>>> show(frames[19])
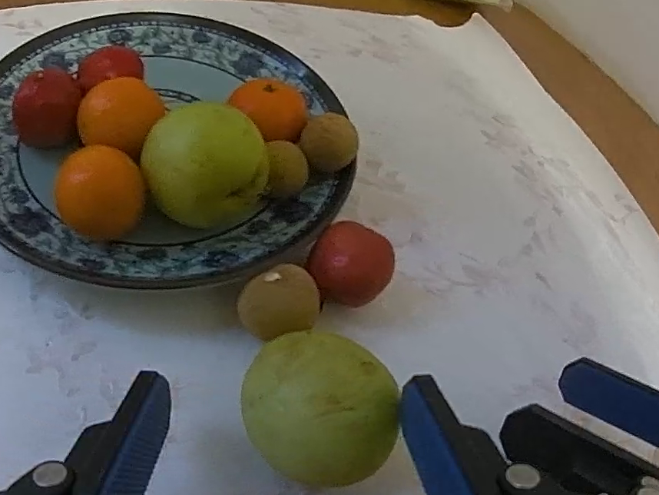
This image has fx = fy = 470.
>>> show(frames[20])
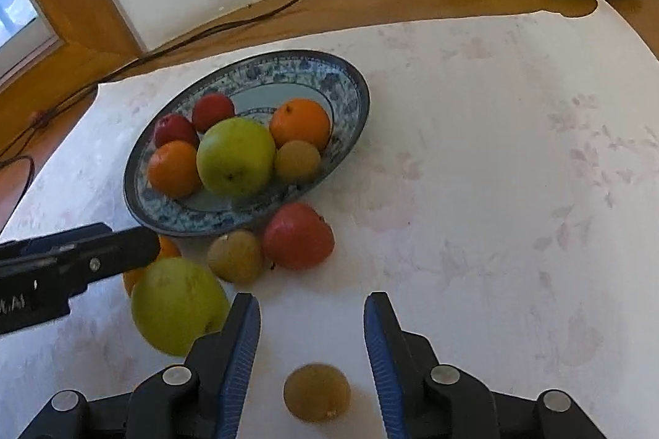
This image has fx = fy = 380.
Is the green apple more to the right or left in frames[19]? left
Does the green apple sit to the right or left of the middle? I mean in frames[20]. left
